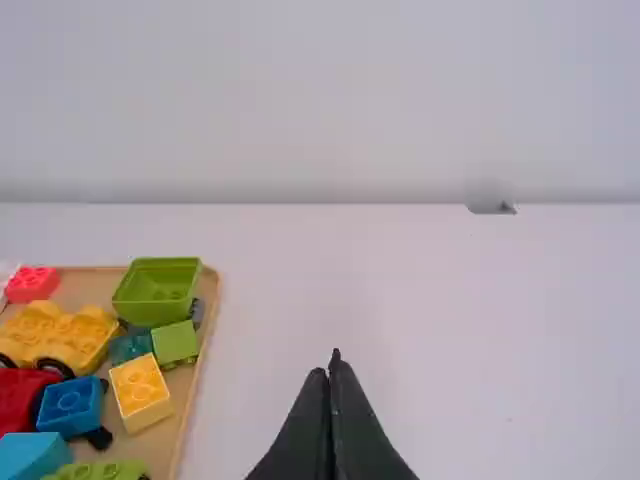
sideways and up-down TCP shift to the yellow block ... 5.3 in left, then 5.6 in down
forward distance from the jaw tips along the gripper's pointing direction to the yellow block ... 5.2 in
